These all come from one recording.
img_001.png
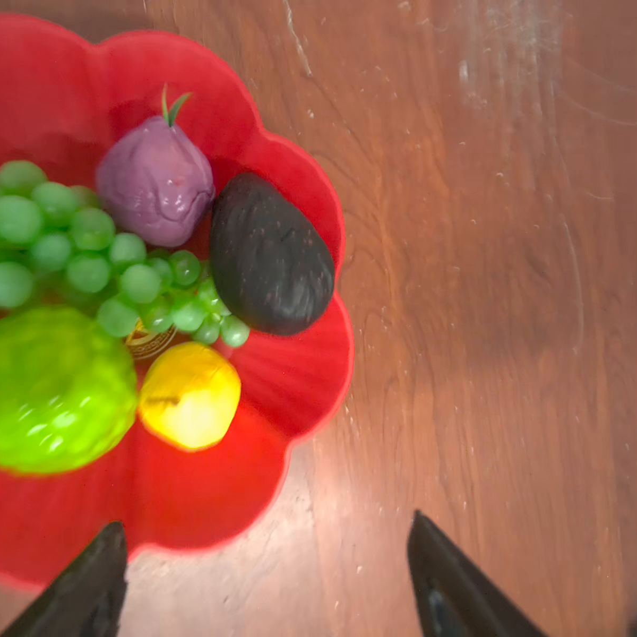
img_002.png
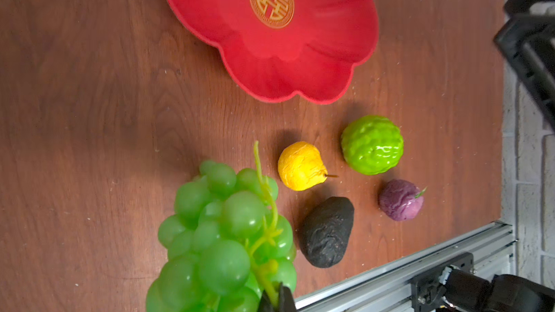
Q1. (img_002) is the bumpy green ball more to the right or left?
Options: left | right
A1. right

